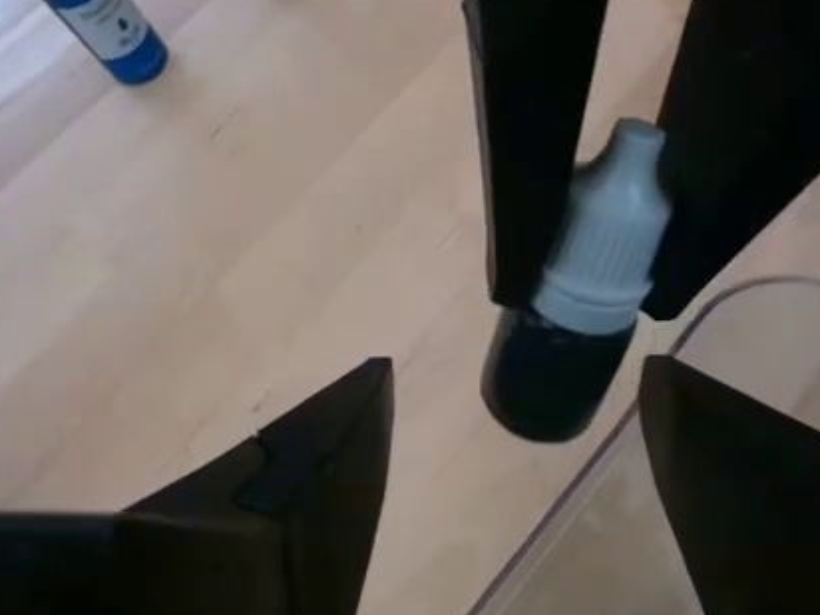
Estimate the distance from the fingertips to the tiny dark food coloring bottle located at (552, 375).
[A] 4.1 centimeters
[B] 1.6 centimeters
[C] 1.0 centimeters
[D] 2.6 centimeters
[D] 2.6 centimeters

